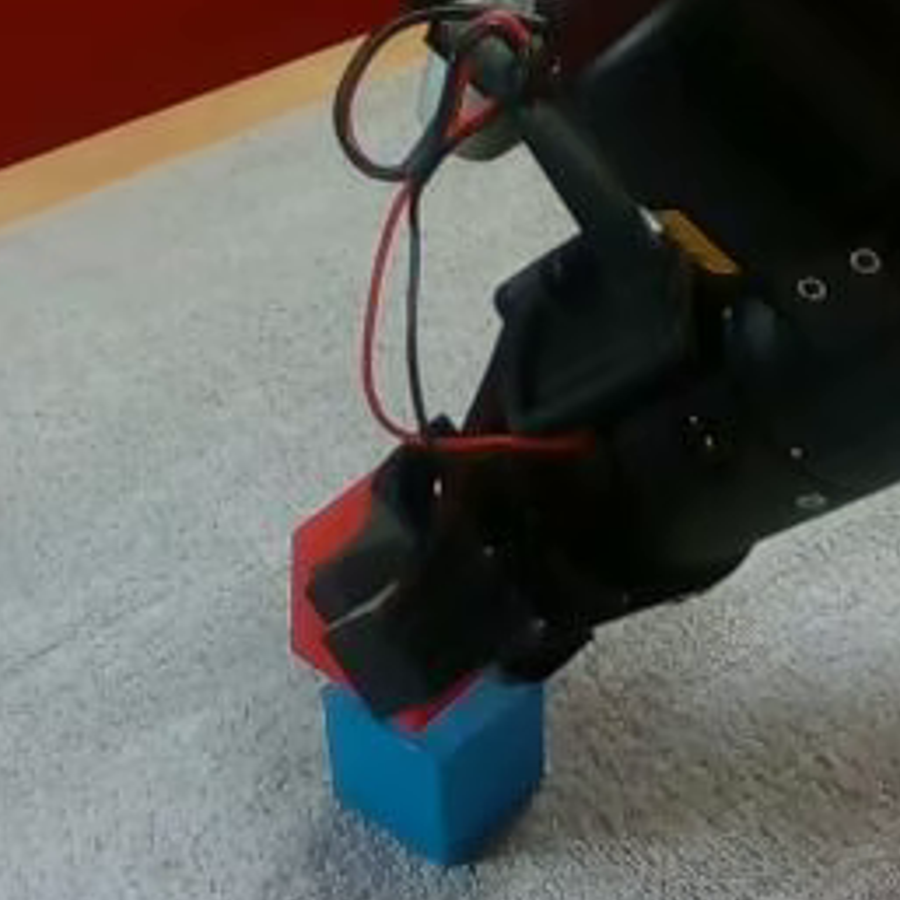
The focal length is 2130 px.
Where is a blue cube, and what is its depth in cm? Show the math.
Location: (442, 786)
Endpoints: (330, 770), (541, 770)
Apparent span = 541 − 330 = 211 px
Physical span ≈ 5.2 cm
Distance = focal length × physical span ÷ apparent span = 2130 × 5.2 ÷ 211 = 52.5 cm
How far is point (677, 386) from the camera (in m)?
0.375
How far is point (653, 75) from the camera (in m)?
0.315
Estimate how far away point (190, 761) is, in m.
0.552
